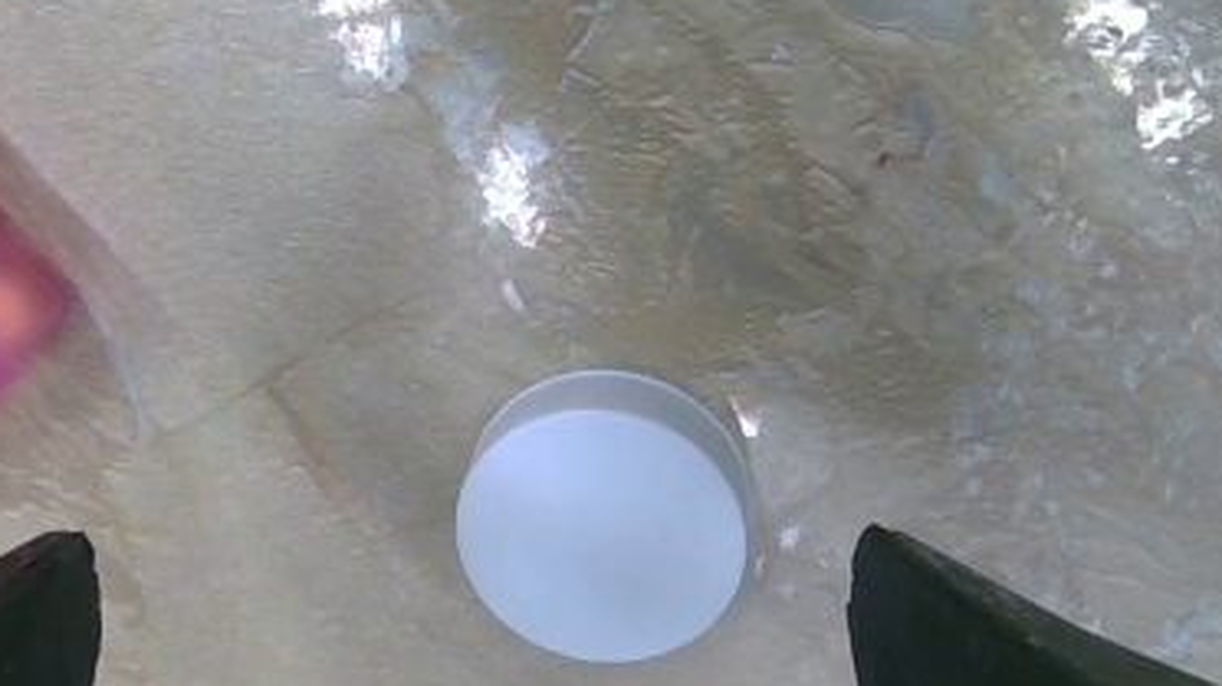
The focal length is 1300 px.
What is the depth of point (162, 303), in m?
0.181
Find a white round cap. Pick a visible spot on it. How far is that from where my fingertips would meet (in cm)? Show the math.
Where the fingertips would meet: pixel (470, 559), depth: about 14.9 cm
White round cap: pixel (609, 513), depth: about 16.8 cm
Ahead = object depth - fingertip depth = 16.8 - 14.9 = 1.9 cm
Right of the fingertips: about 1.8 cm
Down from the fingertips: about -0.4 cm
Distance = sqrt(ahead^2 + right^2 + down^2) = sqrt(1.9^2 + 1.8^2 + (-0.4)^2) = 2.6 cm
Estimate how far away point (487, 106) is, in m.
0.161
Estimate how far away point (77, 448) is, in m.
0.194
